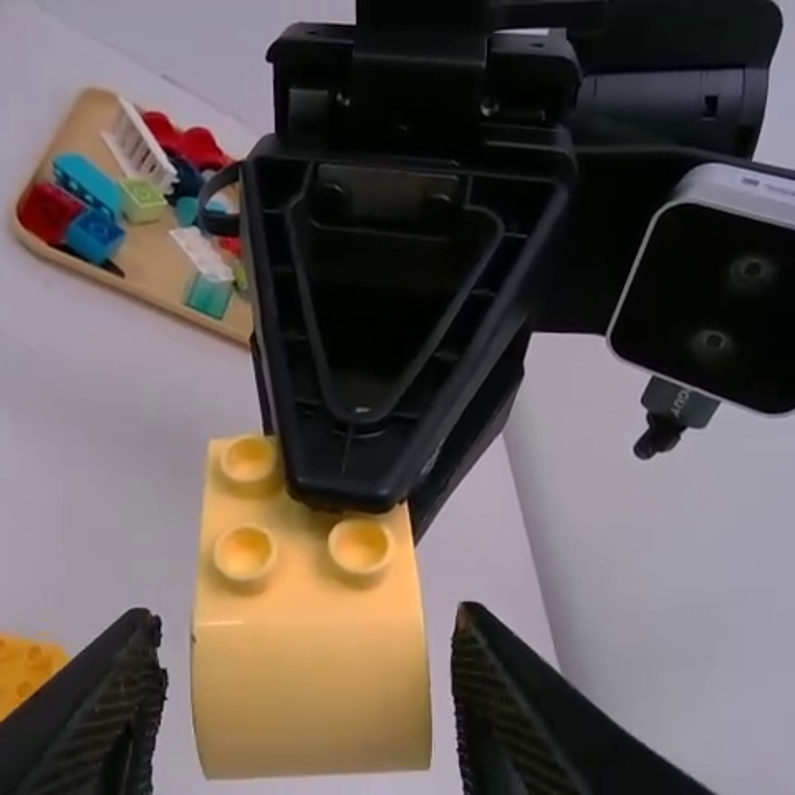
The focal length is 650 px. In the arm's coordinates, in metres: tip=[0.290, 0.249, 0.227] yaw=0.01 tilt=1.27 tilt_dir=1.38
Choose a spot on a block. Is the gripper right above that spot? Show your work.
Block: pixel (310, 698)
Going straight down, the gripper lands at: (308, 643)
Error right in the picture: about -0.002 m
Error up in the picture: about -0.010 m
Picture right, in the arm's axes = (cos(yaw), sin(yaw)) = (cos(0.01), sin(0.01)) = (1.000, 0.010)
Picture up, in the arm's axes = (-sin(yaw), cos(yaw)) = (-0.010, 1.000)
Move = error right * picture right + error up * picture up = -0.002 * (1.000, 0.010) + (-0.010) * (-0.010, 1.000) = (-0.002, -0.010) m
Goal = tip + move = (0.290, 0.249) + (-0.002, -0.010) = (0.288, 0.239) m
Length of the move = sqrt((-0.002)^2 + (-0.010)^2) = 0.010 m
Lined up (within 0.02 m)? 0.010 < 0.02, so yes
